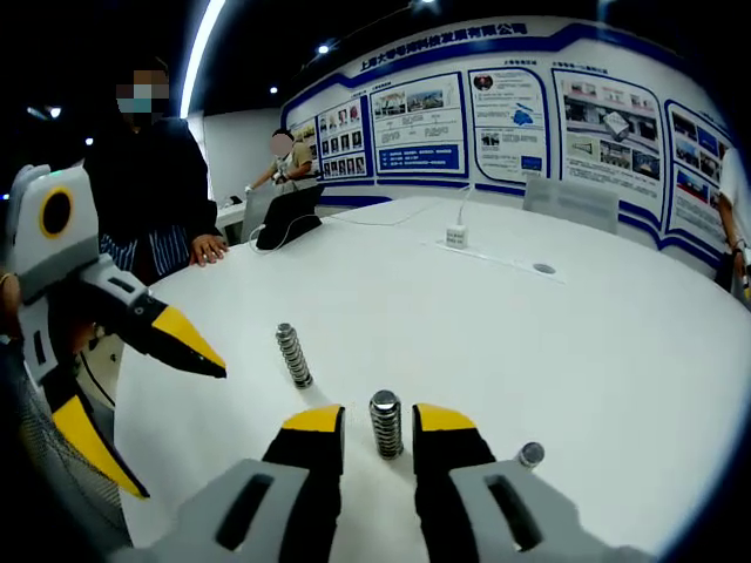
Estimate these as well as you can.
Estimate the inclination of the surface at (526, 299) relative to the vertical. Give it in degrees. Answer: 90
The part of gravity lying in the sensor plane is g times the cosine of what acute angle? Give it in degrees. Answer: 26
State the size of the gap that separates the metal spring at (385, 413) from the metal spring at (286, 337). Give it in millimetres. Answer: 81
